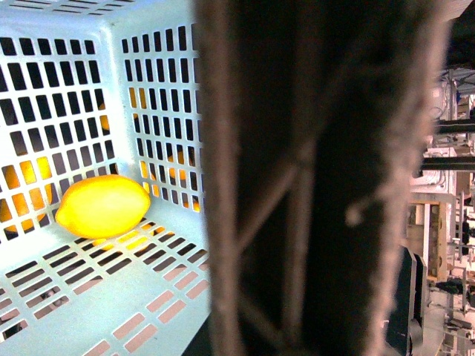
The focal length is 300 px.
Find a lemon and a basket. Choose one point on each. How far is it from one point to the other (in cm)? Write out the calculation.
Lemon: at (102, 207), depth ≈ 29.9 cm
Basket: at (90, 67), depth ≈ 29.9 cm
Difference across the image ≈ 14.3 cm
Depth difference = 29.9 - 29.9 = 0.0 cm
Distance = √(difference across the image² + depth difference²) = √(14.3² + 0.0²) = 14.3 cm
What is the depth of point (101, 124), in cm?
32.7
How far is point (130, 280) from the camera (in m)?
0.270
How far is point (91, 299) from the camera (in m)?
0.251
